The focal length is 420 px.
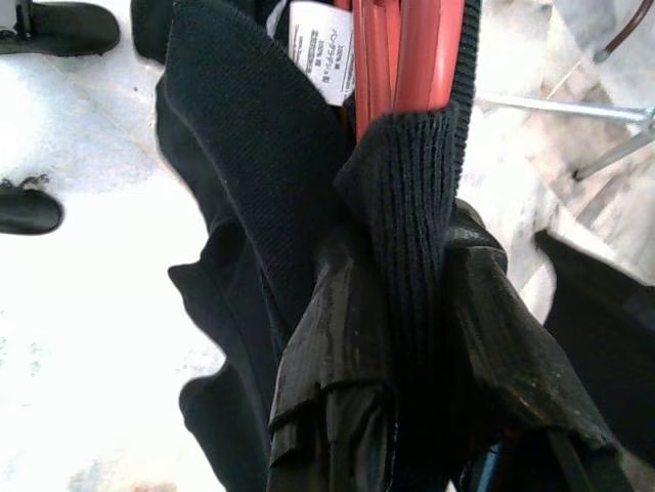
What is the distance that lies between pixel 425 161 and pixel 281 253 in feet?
0.165

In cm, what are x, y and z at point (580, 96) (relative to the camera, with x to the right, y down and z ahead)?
(68.0, -38.9, 108.7)

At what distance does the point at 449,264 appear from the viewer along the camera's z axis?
0.226 ft

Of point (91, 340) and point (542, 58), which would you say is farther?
point (542, 58)

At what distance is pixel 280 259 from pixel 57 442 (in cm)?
82.1

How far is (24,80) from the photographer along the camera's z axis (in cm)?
58.5

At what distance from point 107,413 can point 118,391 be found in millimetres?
44

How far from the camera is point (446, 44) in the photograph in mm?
63

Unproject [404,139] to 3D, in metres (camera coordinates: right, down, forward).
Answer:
(0.012, -0.016, 0.062)

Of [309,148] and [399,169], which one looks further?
[309,148]

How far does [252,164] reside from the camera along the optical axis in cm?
10.8

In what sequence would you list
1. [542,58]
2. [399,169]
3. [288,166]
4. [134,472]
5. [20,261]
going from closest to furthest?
[399,169] < [288,166] < [20,261] < [134,472] < [542,58]

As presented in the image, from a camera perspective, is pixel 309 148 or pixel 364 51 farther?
pixel 309 148

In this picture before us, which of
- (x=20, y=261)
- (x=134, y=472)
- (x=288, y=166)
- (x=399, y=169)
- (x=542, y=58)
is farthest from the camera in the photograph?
(x=542, y=58)

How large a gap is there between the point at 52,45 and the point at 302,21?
2.076ft

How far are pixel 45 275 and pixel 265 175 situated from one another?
26.83 inches

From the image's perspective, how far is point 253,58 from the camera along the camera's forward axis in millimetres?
112

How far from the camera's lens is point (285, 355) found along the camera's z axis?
64 mm

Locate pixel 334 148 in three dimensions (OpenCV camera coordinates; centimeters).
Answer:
(0.2, -2.4, 10.5)

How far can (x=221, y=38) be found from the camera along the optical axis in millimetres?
115

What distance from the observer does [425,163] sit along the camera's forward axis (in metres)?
0.062

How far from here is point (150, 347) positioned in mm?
750

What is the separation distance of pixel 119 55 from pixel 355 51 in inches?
25.95
